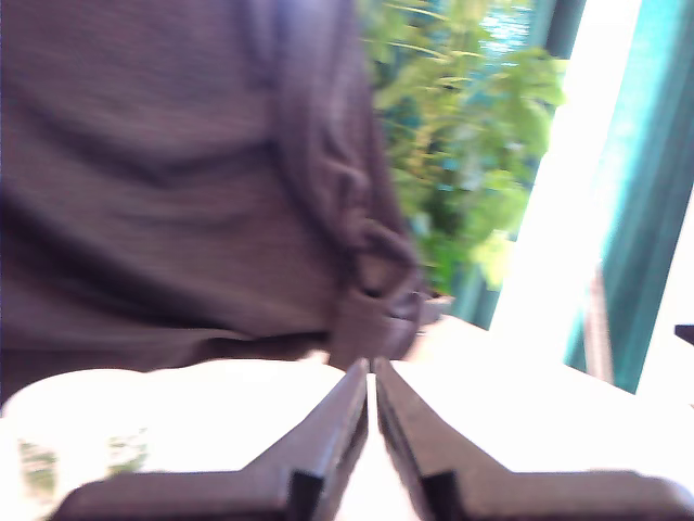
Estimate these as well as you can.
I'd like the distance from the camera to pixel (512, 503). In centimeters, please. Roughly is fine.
5 centimeters
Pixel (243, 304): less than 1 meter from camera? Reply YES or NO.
YES
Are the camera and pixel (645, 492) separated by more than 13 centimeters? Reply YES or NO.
NO
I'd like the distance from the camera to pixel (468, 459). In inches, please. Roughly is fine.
3 inches
